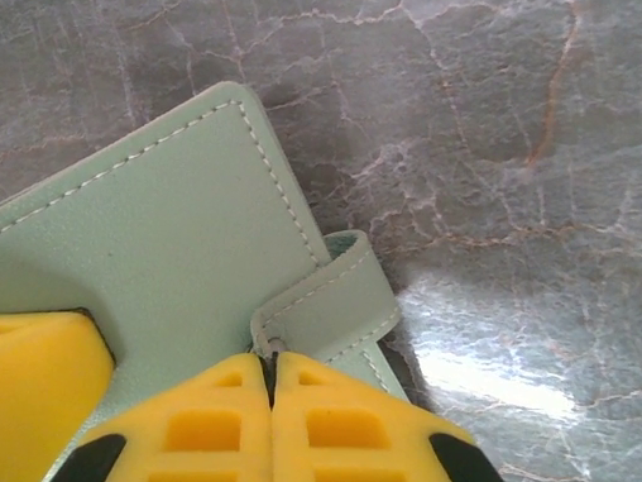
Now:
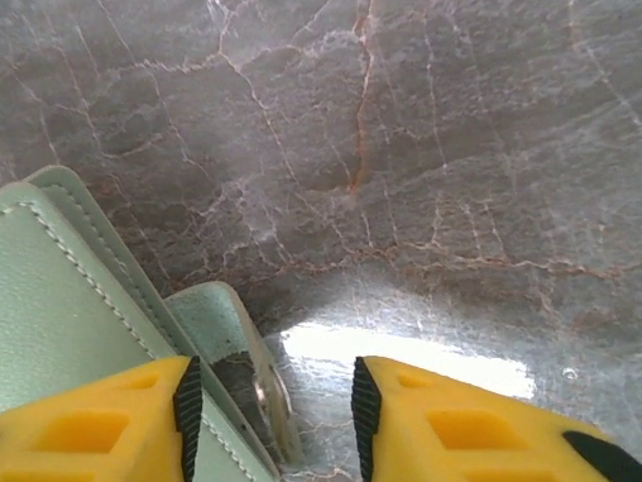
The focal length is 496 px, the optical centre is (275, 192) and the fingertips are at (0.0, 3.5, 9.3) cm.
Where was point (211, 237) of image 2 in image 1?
[360, 201]
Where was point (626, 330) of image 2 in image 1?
out of view
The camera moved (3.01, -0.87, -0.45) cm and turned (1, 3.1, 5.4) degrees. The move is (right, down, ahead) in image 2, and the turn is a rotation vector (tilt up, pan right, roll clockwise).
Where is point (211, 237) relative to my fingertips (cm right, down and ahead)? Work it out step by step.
In image 1: (360, 201)
Lens distortion: small
Corrected for the turn = (360, 201) rotated by (-1, -3.1, -5.4) degrees = (334, 203)
Shift in x = 334 - 211 = 123 px
Pixels from centre = 334 - 275 = 59 px
Depth = (focal length × move right - pixels from centre × move ahead) / shift = (496 × 3.01 - 59 × (-0.45)) / 123 = (1492.96 - (-26.55)) / 123 = 1519.51 / 123 = 12.4 cm
Right of the camera = (x - centre x) × depth / focal length = (211 - 275) × 12.4 / 496 = -1.6 cm
Down from the camera = (y - centre y) × depth / focal length = (237 - 192) × 12.4 / 496 = 1.1 cm
Offset = (right, down, depth) - fingertips = (-1.6, 1.1, 12.4) - (0.0, 3.5, 9.3) = (-1.6, -2.4, 3.1) cm
Is that point where the fingertips would close? no
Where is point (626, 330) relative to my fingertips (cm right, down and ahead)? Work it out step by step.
In image 1: out of view, so can't triangulate
Depth ≈ 10.0 cm
Right of the camera = (x - centre x) × depth / focal length = (626 - 275) × 10.0 / 496 = 7.1 cm
Down from the camera = (y - centre y) × depth / focal length = (330 - 192) × 10.0 / 496 = 2.8 cm
Offset = (right, down, depth) - fingertips = (7.1, 2.8, 10.0) - (0.0, 3.5, 9.3) = (7.1, -0.7, 0.7) cm
Is that point where the fingertips would close? no
